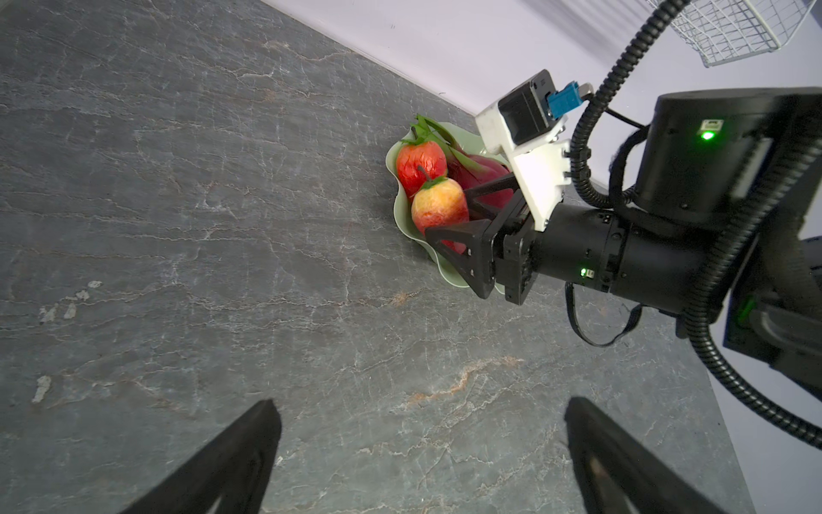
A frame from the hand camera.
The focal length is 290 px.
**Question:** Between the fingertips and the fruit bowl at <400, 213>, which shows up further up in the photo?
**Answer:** The fruit bowl at <400, 213>

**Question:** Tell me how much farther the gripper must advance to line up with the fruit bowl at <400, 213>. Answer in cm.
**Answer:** Approx. 23.1 cm

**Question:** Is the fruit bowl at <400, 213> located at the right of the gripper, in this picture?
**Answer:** No

